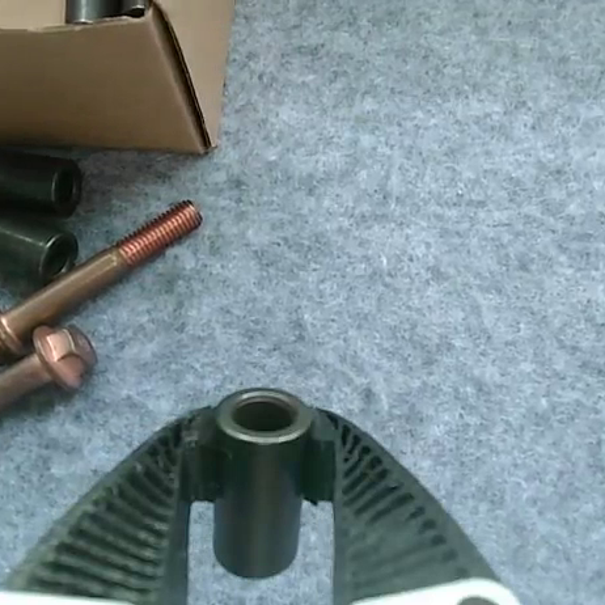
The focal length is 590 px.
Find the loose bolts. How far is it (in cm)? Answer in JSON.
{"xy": [85, 282], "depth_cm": 17.6}
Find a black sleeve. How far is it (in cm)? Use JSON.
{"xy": [258, 483], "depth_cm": 10.7}
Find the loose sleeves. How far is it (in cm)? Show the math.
Pixel: (17, 178)
Edges: (12, 202), (20, 150)
Size in the image = √((20 - 12)² + (202 - 150)²) = 53 px
Physical size ≈ 1.6 cm
Depth = focal length × physical size / size in the image = 590 × 1.6 / 53 = 17.8 cm
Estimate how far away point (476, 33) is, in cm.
20.9
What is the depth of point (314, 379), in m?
0.18
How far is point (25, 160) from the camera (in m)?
0.18
